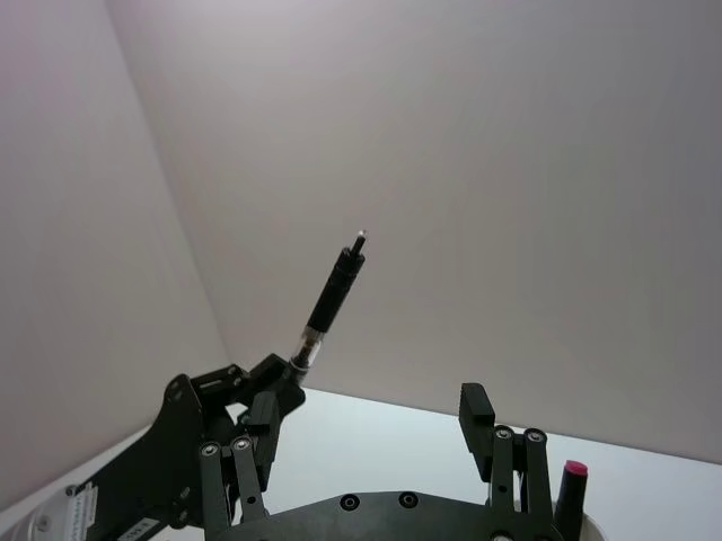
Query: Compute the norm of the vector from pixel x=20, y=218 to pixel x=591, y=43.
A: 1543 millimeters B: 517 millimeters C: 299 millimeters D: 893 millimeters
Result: D
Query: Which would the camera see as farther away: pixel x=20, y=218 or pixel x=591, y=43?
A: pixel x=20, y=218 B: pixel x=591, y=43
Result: A
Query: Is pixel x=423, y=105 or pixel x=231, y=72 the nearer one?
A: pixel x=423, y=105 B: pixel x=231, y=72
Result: A
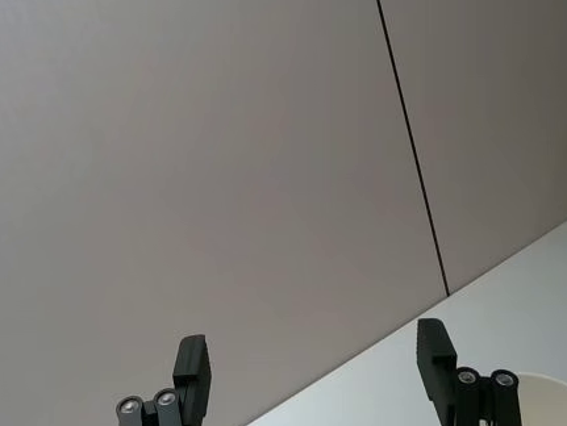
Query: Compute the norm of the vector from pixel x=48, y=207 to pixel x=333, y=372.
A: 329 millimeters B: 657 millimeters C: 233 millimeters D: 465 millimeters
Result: A
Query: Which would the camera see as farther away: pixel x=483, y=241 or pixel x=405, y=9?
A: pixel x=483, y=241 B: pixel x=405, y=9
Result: A
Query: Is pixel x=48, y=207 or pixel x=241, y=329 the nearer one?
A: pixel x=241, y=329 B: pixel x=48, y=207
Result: B
